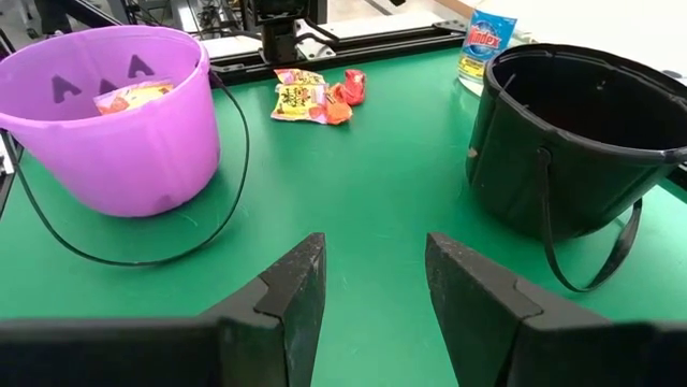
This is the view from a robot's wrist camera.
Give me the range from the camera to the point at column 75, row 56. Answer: 349 millimetres
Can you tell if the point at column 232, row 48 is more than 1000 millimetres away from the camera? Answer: no
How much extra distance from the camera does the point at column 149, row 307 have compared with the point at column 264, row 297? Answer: 225 millimetres
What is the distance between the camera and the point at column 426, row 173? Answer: 415 millimetres
